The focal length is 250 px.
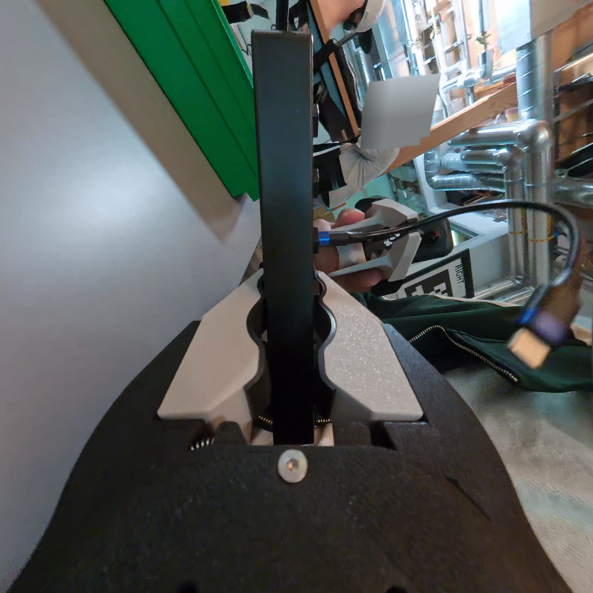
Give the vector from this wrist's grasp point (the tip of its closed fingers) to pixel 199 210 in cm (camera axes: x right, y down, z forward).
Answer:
(-10.5, -7.9, 11.7)

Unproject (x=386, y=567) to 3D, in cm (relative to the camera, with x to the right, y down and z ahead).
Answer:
(1.4, 4.2, 3.8)

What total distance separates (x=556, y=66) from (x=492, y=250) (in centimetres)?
166.7

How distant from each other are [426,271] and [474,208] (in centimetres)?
71.1

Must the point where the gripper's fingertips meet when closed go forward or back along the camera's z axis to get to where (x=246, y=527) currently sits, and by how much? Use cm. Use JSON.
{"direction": "back", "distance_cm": 11.0}

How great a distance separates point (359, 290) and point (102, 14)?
376 mm

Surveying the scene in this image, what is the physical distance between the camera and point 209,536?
41 millimetres

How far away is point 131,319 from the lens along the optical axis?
5.43 inches

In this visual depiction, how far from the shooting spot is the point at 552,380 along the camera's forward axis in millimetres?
233

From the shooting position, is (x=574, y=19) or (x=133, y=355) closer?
(x=133, y=355)

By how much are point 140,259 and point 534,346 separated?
8.52 inches

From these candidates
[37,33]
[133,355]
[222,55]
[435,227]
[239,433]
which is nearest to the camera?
[239,433]

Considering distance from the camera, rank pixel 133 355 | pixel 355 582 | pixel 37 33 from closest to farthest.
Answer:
pixel 355 582 < pixel 133 355 < pixel 37 33

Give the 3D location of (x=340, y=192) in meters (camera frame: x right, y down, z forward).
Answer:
(0.370, -0.876, 2.092)

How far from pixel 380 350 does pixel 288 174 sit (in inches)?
2.75

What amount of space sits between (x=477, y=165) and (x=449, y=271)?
284.8 cm

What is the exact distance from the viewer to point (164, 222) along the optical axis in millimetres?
204

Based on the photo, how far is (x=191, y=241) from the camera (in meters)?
0.229

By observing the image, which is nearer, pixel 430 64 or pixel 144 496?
pixel 144 496

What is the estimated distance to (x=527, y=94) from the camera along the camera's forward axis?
79.96 inches

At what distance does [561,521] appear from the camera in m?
0.160

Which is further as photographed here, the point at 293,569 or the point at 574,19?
the point at 574,19

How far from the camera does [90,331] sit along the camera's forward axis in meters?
0.116

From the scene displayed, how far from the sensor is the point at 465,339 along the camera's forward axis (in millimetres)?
288

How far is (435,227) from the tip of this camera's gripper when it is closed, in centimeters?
19.3

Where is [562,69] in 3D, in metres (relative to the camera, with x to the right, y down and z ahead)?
(2.225, -1.900, 2.080)

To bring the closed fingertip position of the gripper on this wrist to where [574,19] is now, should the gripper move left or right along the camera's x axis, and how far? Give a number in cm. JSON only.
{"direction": "right", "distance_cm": 231.7}
